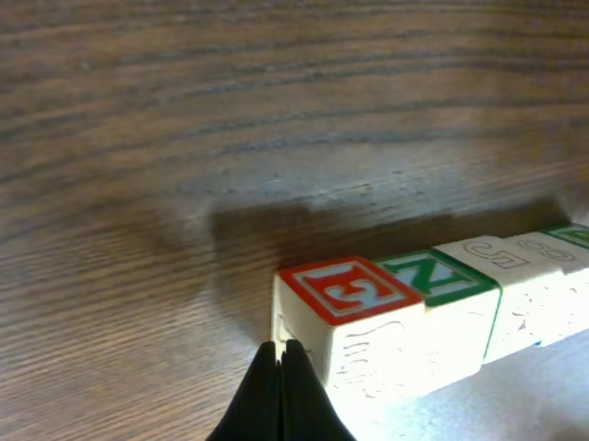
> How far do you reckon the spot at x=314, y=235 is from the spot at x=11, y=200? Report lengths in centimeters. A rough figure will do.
7 centimeters.
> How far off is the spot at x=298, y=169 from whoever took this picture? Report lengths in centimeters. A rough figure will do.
11 centimeters.
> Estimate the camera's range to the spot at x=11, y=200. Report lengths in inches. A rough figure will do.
3 inches.
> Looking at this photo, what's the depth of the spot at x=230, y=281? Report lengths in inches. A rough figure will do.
4 inches.
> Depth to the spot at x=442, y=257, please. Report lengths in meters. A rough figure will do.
0.13 meters.
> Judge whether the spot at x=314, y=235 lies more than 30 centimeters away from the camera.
No.
